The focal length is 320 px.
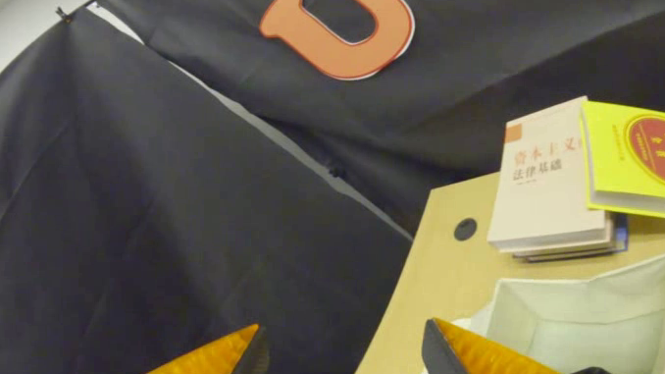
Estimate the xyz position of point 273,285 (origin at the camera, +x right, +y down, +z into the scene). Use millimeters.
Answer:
(-158, 297, 791)

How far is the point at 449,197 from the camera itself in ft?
2.38

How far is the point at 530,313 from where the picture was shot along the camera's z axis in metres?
0.29

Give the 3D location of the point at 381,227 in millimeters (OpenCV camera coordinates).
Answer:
(157, 149, 1008)

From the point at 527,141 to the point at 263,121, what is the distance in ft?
2.34

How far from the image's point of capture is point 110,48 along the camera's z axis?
70.4cm

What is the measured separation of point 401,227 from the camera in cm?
106.1

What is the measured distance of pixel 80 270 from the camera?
56.2 centimetres

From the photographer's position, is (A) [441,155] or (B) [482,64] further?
(A) [441,155]

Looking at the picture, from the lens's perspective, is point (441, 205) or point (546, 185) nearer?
point (546, 185)

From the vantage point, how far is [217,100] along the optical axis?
0.84 m

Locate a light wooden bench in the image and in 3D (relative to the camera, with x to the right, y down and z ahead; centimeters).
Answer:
(447, 270), at (22.6, 18.7, 57.3)

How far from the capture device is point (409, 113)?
668mm

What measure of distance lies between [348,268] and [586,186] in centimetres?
72.1

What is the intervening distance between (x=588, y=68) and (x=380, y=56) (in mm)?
416

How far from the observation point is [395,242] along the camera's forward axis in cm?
102.2

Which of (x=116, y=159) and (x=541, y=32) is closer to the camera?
(x=541, y=32)

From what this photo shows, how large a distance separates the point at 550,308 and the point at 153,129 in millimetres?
934
